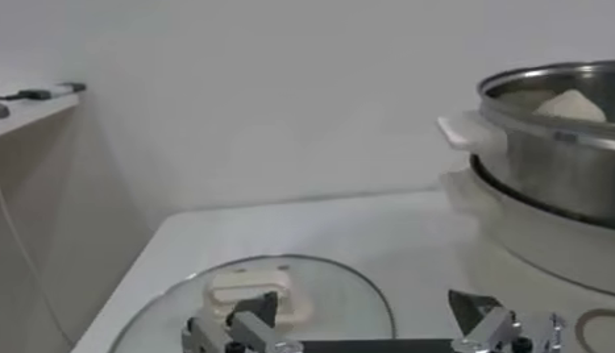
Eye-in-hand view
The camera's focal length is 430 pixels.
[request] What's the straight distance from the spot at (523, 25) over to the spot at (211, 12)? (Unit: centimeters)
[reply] Approx. 45.3 centimeters.
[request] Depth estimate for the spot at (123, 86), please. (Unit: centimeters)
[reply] Approx. 67.9 centimeters.
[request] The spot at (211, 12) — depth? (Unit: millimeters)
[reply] Approx. 636 millimeters.
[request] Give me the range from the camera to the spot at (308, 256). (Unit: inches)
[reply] Approx. 22.1 inches.
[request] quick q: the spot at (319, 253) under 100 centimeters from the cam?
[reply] Yes.
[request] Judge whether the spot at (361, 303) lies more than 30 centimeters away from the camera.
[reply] Yes.
